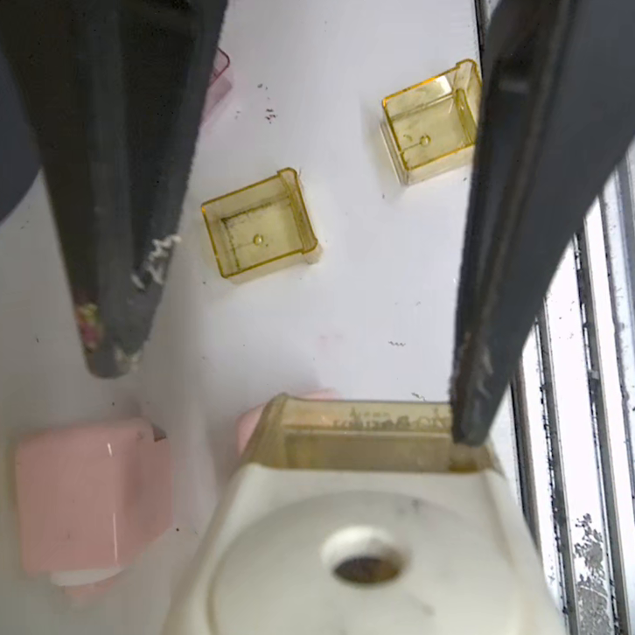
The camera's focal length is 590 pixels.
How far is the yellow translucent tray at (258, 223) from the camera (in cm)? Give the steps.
True size ≈ 6.1 cm
Opposite edges: (211, 242), (307, 212)
Size in the image = √((307 - 211)² + (242 - 212)²) = 101 px
Depth = focal length × true size / size in the image = 590 × 6.1 / 101 = 35.6 cm
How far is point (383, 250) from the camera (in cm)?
36.3
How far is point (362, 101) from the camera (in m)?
0.368
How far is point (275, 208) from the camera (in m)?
0.363
